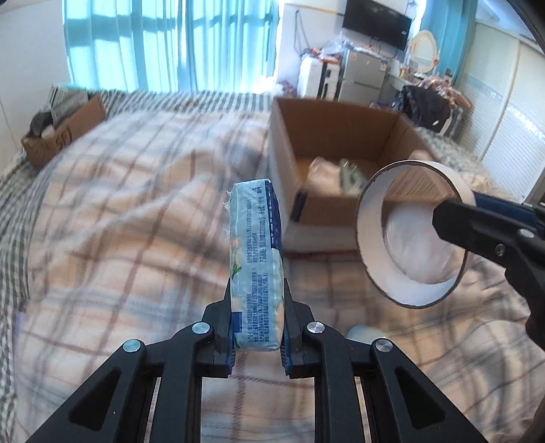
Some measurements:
Ranking the light-blue tissue pack at (255, 255) and the plaid blanket at (125, 204) by distance from the camera, which comes out farther? Reply in plain English.
For the light-blue tissue pack at (255, 255) versus the plaid blanket at (125, 204), the deeper object is the plaid blanket.
Ranking the spot at pixel (211, 375) and the spot at pixel (204, 390) by distance from the camera, which comes out farther? Reply in plain English.
For the spot at pixel (211, 375) versus the spot at pixel (204, 390), the deeper object is the spot at pixel (204, 390).
Ranking the spot at pixel (89, 171) and the spot at pixel (220, 132) by distance from the camera, which comes out farther? Reply in plain English.
For the spot at pixel (89, 171) versus the spot at pixel (220, 132), the deeper object is the spot at pixel (220, 132).
Ranking the spot at pixel (351, 60) and the spot at pixel (239, 132) by distance from the camera, which comes out farther? Reply in plain English.
For the spot at pixel (351, 60) versus the spot at pixel (239, 132), the deeper object is the spot at pixel (351, 60).
What's the range from the camera to the spot at pixel (121, 261)? Reply in plain English.
From where the picture was taken, the spot at pixel (121, 261) is about 17.0 cm away.
how far away is the light-blue tissue pack at (255, 255) from the spot at pixel (239, 132)
Reply in plain English.
The real-world distance between the spot at pixel (239, 132) and the light-blue tissue pack at (255, 255) is approximately 32.0 cm.
Estimate, in the real 3D scene, the distance from the spot at pixel (89, 171) to the plaid blanket at (125, 204). Reply in plain English.
Measured in 3D, the distance from the spot at pixel (89, 171) to the plaid blanket at (125, 204) is 10.5 cm.
